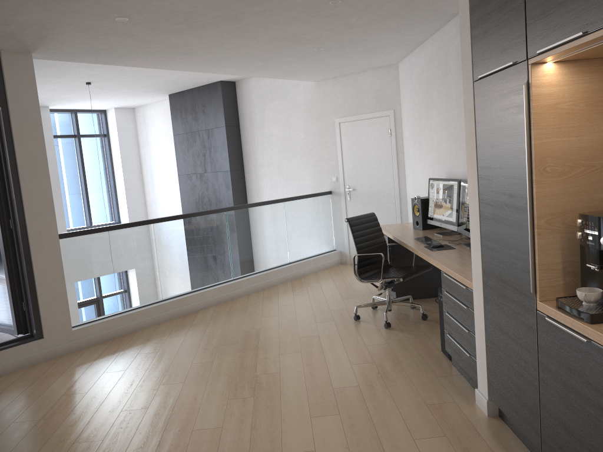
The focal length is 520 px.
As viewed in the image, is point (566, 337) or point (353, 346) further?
point (353, 346)

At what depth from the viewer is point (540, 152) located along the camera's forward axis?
2.23 meters

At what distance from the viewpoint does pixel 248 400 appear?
3513 millimetres

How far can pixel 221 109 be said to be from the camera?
28.4 feet

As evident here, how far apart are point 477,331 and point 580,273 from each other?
99 cm

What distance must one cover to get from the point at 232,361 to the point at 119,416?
3.40 feet

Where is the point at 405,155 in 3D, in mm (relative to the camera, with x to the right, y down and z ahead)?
(1350, -914, 6784)

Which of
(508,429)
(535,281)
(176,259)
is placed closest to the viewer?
(535,281)

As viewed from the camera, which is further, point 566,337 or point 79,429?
point 79,429

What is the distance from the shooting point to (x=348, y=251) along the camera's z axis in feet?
25.2

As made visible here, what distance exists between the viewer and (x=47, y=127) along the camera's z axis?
9.68m

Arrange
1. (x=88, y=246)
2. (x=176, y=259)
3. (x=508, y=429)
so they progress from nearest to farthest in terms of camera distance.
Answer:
(x=508, y=429) → (x=88, y=246) → (x=176, y=259)

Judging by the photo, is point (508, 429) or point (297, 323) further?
point (297, 323)

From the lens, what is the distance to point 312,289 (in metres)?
6.39

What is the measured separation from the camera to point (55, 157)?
9791 millimetres

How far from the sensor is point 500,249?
2.66 m

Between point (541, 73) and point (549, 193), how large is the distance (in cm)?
51

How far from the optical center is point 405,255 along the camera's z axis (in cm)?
550

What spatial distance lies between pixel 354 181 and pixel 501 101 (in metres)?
4.95

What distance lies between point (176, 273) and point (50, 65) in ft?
10.1

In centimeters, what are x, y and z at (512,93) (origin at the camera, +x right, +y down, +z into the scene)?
(96, -60, 237)

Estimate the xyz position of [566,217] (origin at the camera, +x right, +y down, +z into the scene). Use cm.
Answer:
(115, -4, 227)

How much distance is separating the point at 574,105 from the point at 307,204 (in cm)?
528
